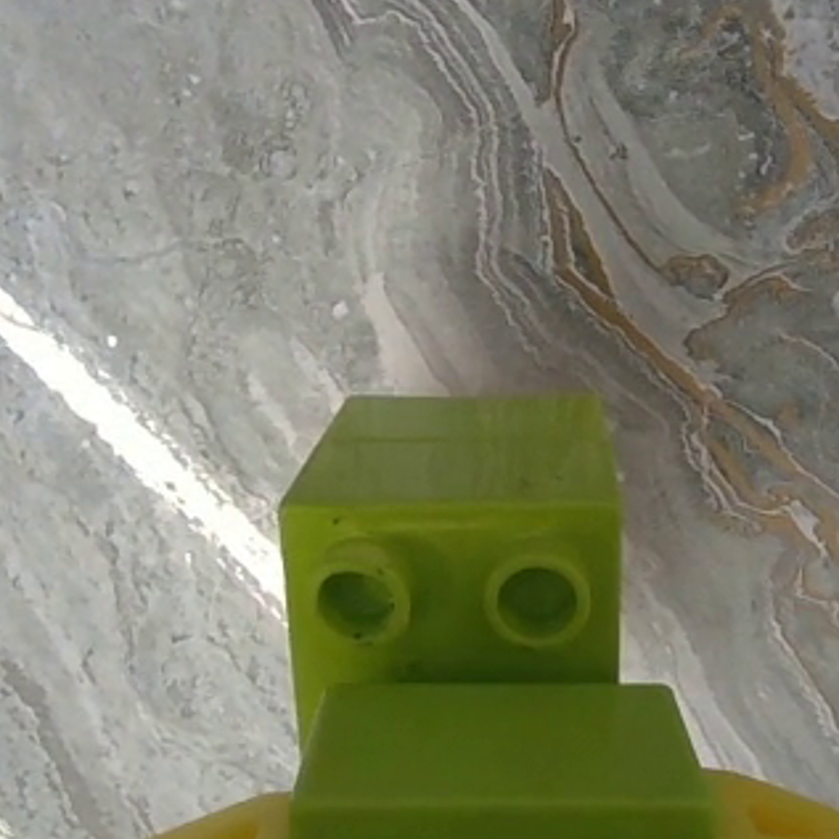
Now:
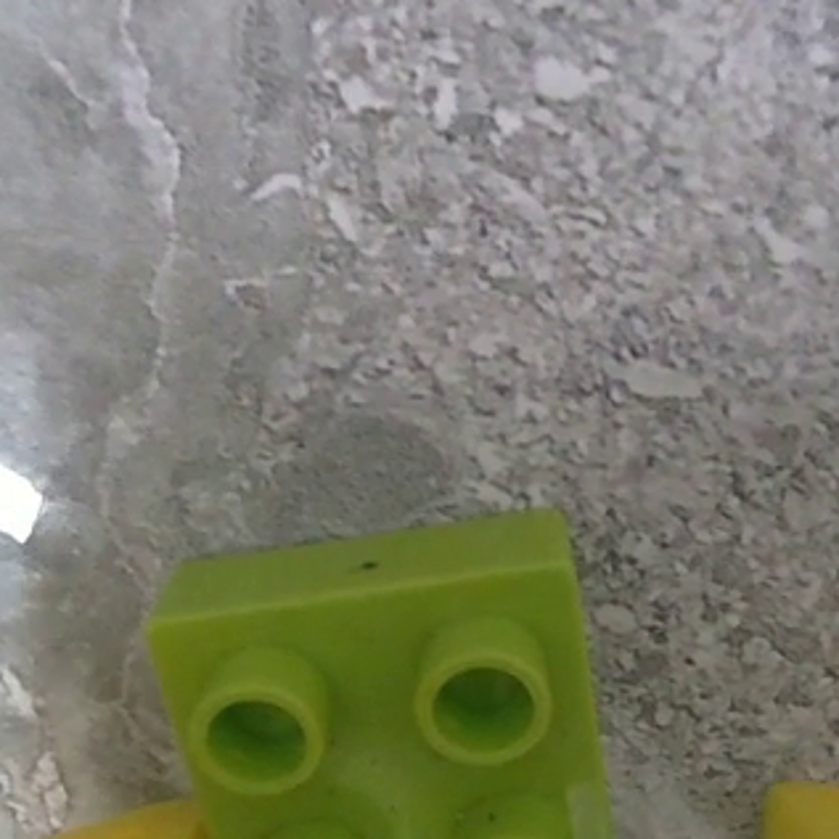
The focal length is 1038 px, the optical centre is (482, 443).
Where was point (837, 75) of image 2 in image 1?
out of view
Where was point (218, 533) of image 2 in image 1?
out of view
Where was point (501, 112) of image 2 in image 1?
out of view
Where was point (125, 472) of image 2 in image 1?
out of view
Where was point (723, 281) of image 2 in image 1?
out of view
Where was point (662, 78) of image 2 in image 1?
out of view
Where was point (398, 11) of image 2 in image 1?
out of view
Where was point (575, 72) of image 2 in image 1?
out of view
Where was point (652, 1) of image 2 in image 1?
out of view
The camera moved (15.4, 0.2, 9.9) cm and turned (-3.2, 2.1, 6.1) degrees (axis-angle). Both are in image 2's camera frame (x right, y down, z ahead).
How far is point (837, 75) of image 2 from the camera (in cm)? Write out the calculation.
In image 1: out of view, so can't triangulate
Estimated depth ≈ 7.0 cm
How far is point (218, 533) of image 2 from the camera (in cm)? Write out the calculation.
In image 1: out of view, so can't triangulate
Estimated depth ≈ 8.2 cm
